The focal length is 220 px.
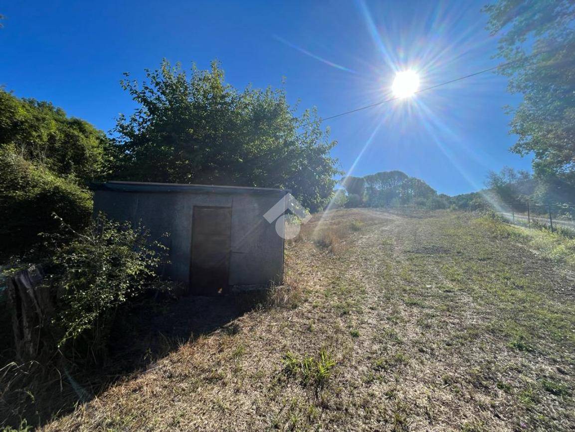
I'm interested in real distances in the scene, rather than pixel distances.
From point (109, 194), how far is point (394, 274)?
750 centimetres

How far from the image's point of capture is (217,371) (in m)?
2.66

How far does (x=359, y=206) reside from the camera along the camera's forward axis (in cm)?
4341

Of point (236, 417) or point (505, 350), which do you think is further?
point (505, 350)

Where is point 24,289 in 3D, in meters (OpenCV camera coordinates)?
(-2.79, 0.78, 2.30)

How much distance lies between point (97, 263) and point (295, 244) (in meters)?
8.20

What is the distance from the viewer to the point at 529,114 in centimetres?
918

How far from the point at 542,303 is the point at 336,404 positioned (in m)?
5.02

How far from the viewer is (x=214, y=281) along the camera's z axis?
4.92 m

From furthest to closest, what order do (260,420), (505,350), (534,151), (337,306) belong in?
(534,151), (337,306), (505,350), (260,420)

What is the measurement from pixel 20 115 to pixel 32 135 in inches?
36.7

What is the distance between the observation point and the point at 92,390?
232 cm

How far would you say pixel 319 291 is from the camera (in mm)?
5236

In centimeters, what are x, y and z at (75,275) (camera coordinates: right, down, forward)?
(-247, 69, 252)

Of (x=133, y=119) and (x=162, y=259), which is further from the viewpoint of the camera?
(x=133, y=119)

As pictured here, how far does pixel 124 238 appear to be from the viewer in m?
3.18

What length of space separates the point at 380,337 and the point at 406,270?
3.78 m

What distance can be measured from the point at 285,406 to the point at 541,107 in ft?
44.4

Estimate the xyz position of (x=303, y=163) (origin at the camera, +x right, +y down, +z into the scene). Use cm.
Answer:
(55, -181, 743)

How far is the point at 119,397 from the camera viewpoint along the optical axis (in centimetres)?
228

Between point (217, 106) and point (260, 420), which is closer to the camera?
point (260, 420)

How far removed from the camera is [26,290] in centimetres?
231

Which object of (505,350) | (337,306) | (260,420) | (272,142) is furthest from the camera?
(272,142)
